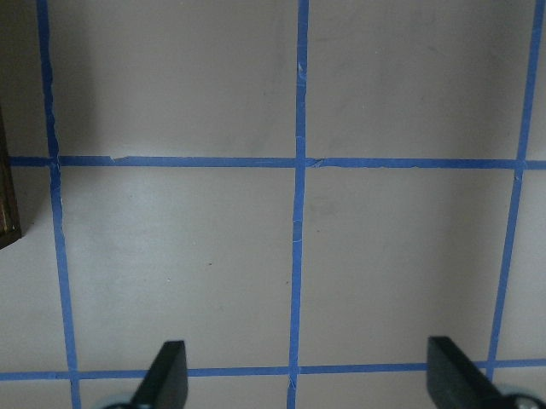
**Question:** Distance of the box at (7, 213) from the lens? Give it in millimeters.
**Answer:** Depth: 392 millimeters.

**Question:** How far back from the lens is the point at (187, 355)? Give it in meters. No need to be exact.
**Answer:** I'd say 0.45 meters.

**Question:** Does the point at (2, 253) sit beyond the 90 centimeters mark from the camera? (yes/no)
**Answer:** no

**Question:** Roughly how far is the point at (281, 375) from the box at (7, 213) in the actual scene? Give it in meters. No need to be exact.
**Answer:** Roughly 0.34 meters in a straight line.

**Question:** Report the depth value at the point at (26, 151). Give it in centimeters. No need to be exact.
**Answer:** Close to 40 centimeters.

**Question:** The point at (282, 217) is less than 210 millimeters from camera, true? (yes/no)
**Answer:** no

